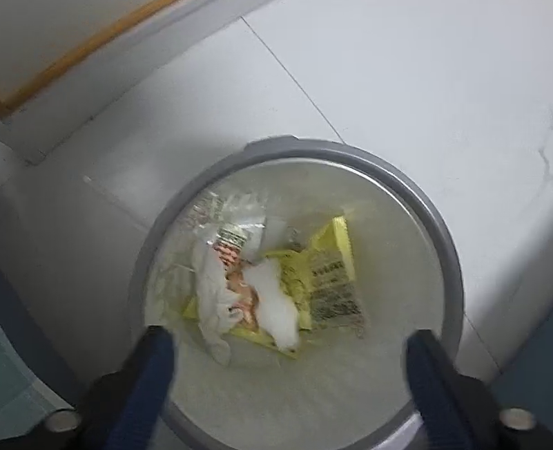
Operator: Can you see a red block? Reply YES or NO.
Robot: NO
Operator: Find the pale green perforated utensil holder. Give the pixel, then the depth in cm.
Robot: not visible
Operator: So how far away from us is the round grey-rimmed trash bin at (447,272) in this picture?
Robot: 25.2 centimetres
